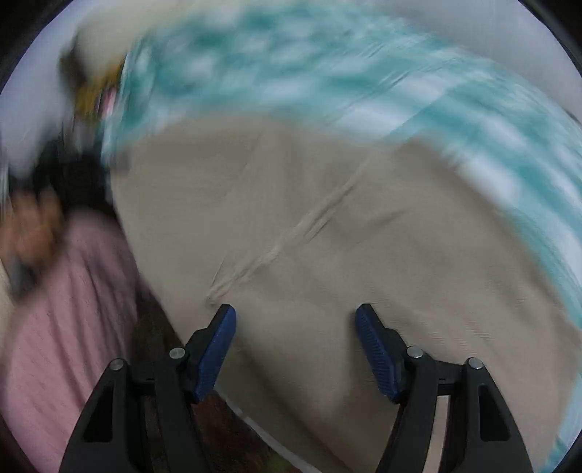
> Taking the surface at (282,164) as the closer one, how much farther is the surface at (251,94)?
roughly 13.2 cm
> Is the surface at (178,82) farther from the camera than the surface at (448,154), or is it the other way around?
the surface at (178,82)
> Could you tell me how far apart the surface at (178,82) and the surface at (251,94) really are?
roughly 28.8 cm
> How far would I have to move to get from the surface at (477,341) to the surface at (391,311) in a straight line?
roughly 6.7 cm
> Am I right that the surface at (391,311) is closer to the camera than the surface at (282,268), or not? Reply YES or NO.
YES
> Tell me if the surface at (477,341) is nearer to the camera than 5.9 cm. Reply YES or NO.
NO
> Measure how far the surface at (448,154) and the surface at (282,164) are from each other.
roughly 18.6 cm
